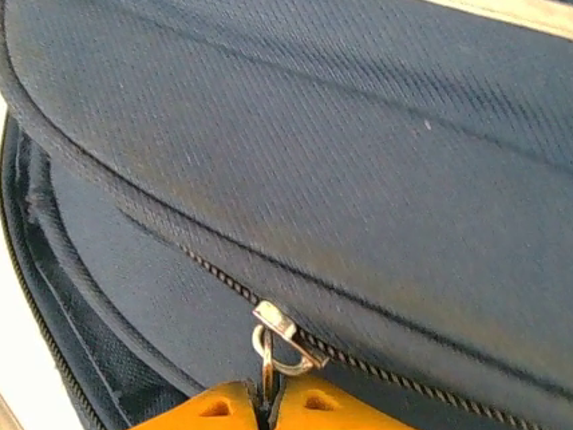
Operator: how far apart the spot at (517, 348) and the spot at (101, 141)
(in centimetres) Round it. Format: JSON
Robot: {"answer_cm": 8}
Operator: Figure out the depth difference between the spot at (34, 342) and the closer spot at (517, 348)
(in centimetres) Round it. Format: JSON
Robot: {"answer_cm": 13}
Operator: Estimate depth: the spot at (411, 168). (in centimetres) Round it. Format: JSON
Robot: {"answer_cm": 9}
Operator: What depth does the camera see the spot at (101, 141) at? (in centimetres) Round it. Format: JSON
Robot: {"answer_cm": 9}
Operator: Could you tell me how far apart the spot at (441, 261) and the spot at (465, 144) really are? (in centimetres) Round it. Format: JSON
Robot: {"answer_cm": 2}
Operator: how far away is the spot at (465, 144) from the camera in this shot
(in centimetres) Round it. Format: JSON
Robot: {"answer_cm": 9}
